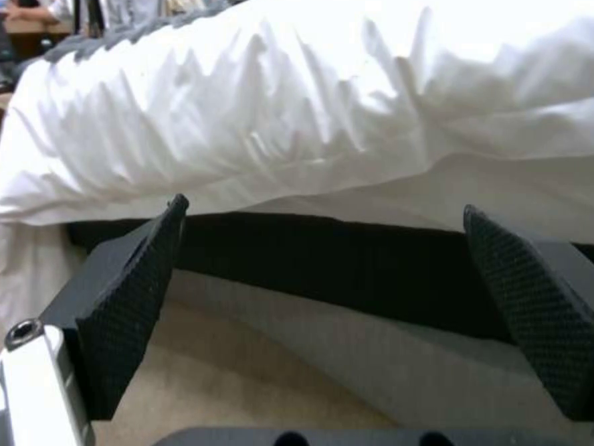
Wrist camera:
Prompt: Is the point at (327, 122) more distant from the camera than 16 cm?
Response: yes

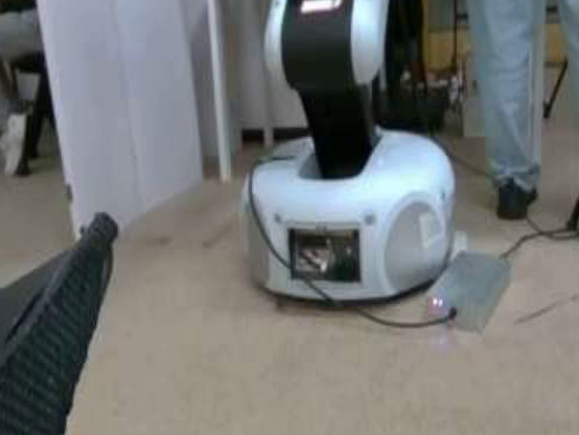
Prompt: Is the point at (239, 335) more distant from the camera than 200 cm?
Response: no

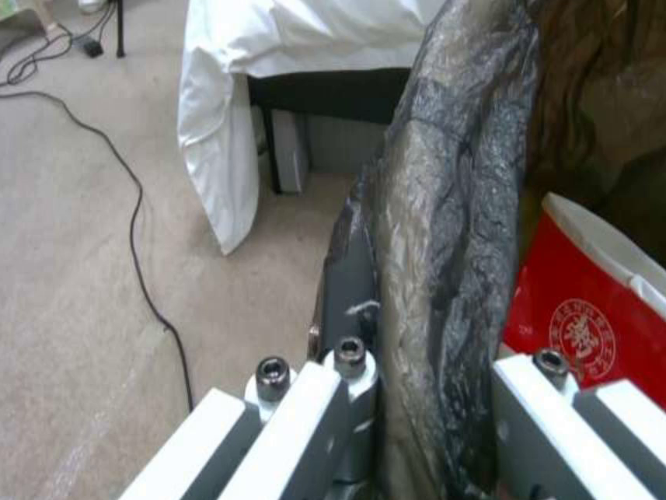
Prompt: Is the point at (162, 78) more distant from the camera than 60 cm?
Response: yes

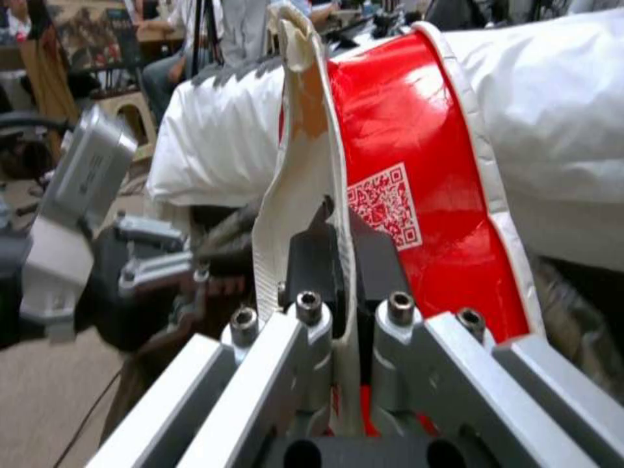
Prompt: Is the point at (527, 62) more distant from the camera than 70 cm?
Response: no

